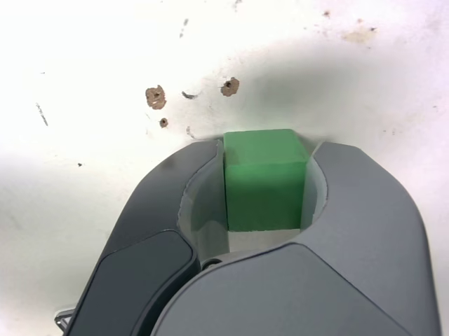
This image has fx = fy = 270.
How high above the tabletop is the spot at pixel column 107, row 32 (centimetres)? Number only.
0.0
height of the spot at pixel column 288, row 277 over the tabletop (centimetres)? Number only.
10.5
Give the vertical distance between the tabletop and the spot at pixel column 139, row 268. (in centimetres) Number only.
9.7
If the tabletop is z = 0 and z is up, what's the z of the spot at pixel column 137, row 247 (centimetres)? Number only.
9.0
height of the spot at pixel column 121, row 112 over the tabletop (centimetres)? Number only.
0.0
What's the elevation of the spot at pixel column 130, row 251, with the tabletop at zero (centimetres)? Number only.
9.1
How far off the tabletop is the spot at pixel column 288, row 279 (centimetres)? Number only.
10.6
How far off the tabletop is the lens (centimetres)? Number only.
14.3
